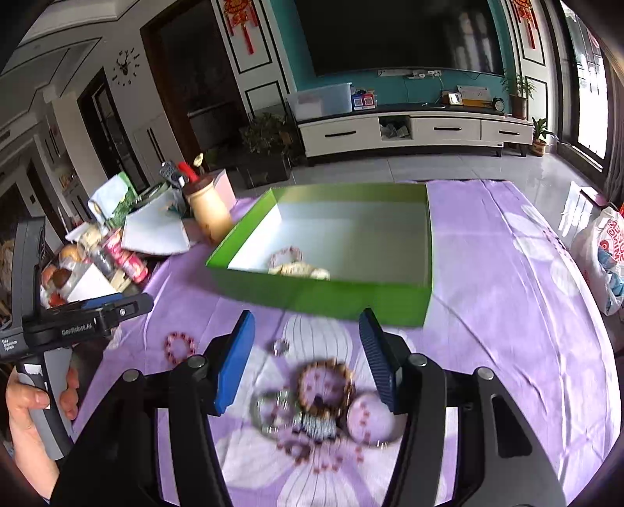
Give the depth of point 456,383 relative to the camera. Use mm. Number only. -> 66
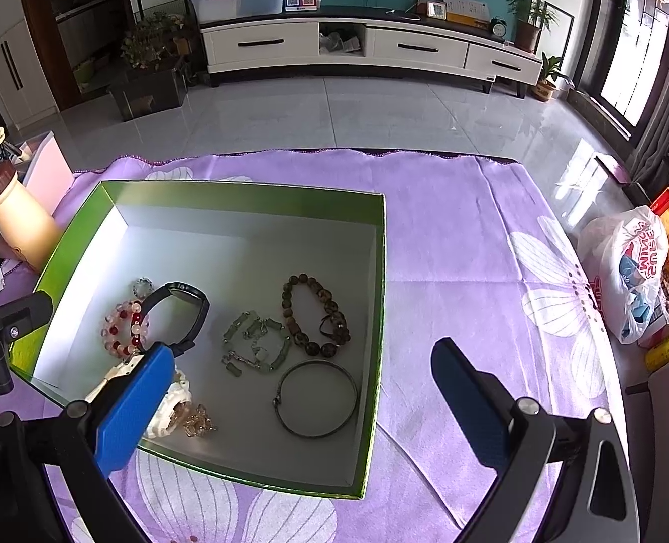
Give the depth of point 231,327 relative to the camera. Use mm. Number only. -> 231
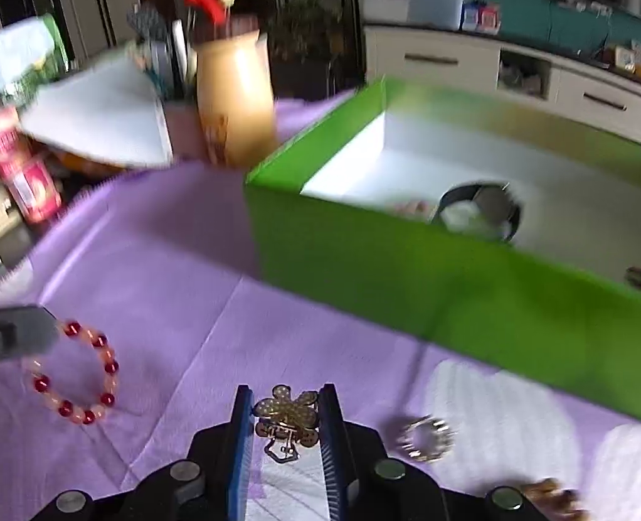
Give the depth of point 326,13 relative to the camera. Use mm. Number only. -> 1565
